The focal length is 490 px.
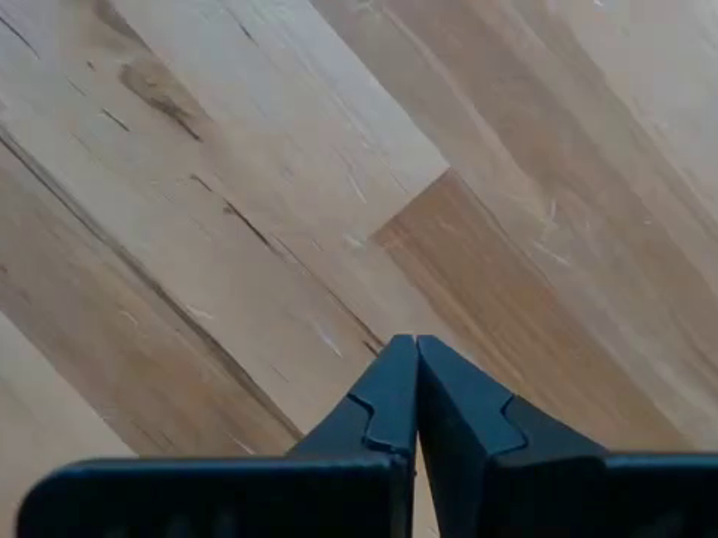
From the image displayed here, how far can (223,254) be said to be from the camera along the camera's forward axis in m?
0.143

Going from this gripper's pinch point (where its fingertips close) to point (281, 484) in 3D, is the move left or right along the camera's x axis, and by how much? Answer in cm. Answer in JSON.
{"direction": "left", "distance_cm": 2.0}

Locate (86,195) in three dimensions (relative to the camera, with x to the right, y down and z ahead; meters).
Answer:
(-0.080, -0.022, 0.144)

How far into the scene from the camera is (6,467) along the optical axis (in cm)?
14.9

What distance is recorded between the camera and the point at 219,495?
3.5 cm

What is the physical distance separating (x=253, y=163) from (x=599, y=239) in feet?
0.337

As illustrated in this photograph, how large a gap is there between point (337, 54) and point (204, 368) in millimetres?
100

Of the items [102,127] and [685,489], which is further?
[102,127]

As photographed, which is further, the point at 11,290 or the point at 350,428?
the point at 11,290

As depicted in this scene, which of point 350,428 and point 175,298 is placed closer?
point 350,428

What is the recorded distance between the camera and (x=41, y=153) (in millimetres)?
144

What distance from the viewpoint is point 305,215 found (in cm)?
14.2

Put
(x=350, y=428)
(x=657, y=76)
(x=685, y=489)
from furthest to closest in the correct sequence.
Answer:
(x=657, y=76)
(x=350, y=428)
(x=685, y=489)

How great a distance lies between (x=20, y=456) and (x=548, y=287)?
0.545ft

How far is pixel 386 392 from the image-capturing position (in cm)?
7.6

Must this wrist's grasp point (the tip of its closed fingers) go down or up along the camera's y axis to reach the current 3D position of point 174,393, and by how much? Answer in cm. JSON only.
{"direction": "down", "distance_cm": 1.8}

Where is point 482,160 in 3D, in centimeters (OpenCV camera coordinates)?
(3.6, -3.1, 13.9)

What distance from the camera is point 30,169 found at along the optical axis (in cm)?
14.5

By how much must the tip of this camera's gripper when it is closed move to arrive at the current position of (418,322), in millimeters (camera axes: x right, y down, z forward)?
(3, -4, 33)

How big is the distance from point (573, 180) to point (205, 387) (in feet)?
0.406

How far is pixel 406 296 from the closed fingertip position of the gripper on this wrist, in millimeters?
34

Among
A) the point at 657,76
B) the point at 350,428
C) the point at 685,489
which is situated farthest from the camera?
the point at 657,76

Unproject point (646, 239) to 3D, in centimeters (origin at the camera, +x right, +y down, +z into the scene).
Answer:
(8.4, -0.8, 13.8)

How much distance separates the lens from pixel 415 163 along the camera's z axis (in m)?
0.140

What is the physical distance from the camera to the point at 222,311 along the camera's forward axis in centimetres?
14.4

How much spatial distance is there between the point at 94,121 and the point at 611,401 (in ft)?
0.565

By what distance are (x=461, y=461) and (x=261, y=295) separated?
87 mm
